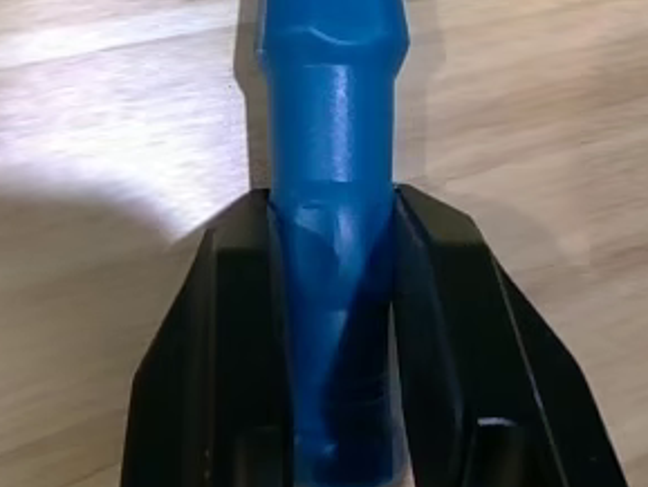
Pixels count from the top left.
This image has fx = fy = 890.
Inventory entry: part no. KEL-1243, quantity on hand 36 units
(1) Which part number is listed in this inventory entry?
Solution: KEL-1243
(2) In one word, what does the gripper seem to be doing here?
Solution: Grasping
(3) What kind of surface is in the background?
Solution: A light wood-grain surface
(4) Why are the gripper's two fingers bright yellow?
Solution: The gripper's fingers aren't yellow; they are black.
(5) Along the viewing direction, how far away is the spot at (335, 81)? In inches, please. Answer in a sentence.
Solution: The z-distance from the camera to the spot at (335, 81) is 4.6 in.
